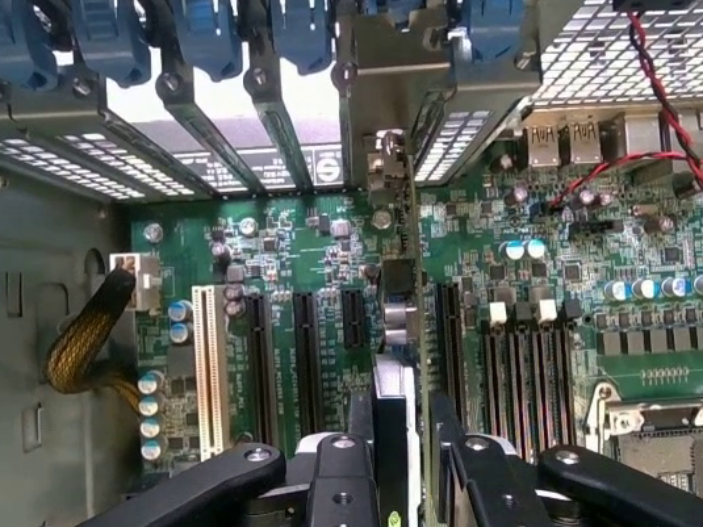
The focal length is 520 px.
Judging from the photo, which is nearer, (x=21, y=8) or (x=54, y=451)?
(x=21, y=8)

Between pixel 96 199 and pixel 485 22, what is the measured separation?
0.543ft

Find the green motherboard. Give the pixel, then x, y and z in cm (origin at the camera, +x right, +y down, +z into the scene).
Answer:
(569, 283), at (9.6, 0.9, 22.6)

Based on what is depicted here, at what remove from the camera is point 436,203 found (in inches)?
9.00

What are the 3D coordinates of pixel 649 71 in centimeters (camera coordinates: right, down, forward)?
(6.8, -4.4, 11.7)

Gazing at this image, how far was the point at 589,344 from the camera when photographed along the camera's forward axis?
0.224 metres

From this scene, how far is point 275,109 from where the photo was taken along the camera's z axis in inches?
5.01

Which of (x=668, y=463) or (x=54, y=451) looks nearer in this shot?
(x=54, y=451)

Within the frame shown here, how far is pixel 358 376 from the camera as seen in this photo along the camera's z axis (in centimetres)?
22.3

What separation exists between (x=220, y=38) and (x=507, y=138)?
0.134m

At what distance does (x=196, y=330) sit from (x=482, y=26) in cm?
15.8

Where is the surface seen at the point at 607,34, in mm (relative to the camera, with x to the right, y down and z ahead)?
(70, -63, 141)

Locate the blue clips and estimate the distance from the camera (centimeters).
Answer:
(200, 19), 10.5 centimeters

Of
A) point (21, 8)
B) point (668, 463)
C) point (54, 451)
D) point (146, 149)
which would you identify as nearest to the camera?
point (21, 8)

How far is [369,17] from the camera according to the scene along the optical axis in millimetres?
116

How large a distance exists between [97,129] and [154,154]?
0.029 metres

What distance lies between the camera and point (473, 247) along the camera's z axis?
0.227m

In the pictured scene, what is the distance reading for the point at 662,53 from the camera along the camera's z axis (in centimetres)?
15.4

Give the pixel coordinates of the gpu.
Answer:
(394,350)

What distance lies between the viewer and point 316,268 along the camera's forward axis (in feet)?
0.742
